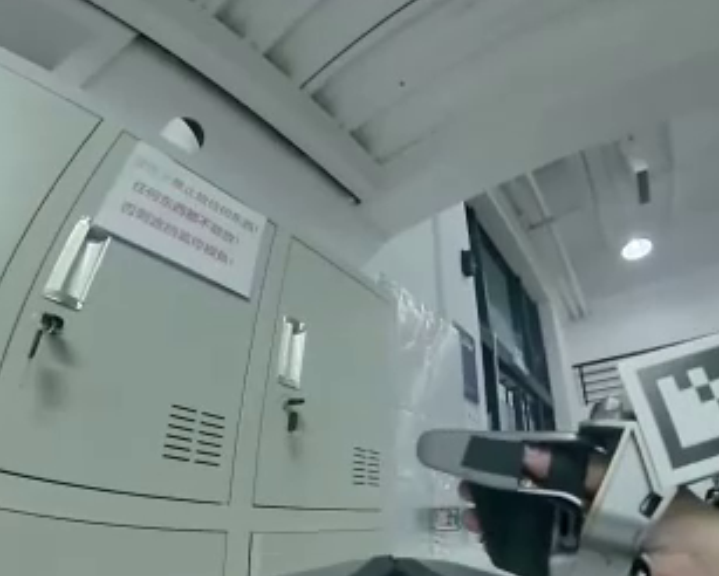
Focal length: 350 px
Prompt: What's the range from the camera to the spot at pixel column 326, row 127?
Response: 1.53 m

Prompt: Tell me if the spot at pixel column 235, row 129 is nearer to the camera than 3.1 m. True or false?
Response: true

Prompt: From where the camera stands, is the spot at pixel column 291, row 298 or the spot at pixel column 357, row 186 closer?
Response: the spot at pixel column 291, row 298

